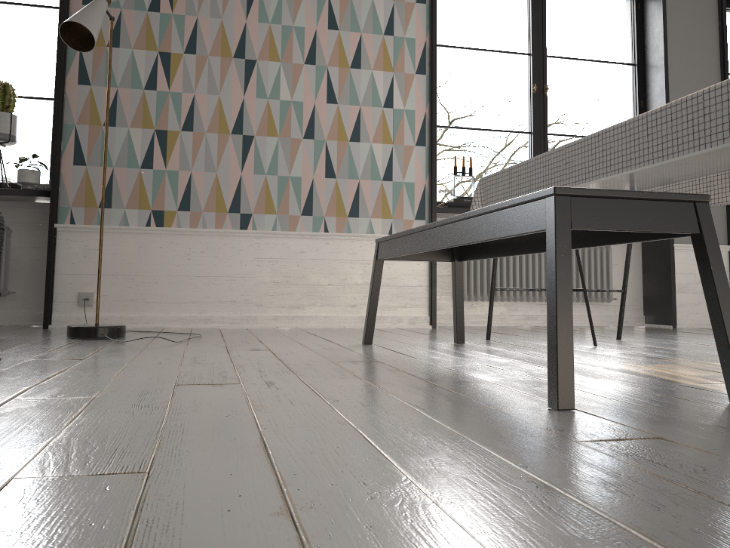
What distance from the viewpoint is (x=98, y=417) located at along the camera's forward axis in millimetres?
1201

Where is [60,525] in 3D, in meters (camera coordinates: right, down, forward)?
(-0.29, 0.24, 0.66)

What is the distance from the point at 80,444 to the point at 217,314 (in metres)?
3.08

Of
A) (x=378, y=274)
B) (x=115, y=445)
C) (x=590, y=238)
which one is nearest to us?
(x=115, y=445)

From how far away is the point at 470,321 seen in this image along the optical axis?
4720 millimetres

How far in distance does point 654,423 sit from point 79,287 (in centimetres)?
342

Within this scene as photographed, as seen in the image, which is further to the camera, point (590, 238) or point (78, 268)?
point (78, 268)

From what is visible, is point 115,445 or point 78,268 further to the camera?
point 78,268

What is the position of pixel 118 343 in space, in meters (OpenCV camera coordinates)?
(-1.05, 0.29, 2.86)

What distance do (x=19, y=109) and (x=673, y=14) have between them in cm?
3401

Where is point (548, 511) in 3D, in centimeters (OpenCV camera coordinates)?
(19, 25, 72)

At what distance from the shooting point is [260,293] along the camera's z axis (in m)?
4.11

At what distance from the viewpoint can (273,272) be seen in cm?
413

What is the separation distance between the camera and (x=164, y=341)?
2.95 meters

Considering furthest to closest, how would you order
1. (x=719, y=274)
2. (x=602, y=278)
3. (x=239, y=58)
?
(x=602, y=278) > (x=239, y=58) > (x=719, y=274)

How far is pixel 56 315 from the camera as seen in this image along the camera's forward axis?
3822 mm

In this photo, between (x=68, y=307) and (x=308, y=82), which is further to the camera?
(x=308, y=82)

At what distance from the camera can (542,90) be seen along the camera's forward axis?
482cm

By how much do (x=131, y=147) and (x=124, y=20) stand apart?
0.79m

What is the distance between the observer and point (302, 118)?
4.20 m

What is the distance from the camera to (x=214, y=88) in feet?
13.4

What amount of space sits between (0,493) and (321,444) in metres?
0.43

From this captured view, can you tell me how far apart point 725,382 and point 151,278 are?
10.6 ft
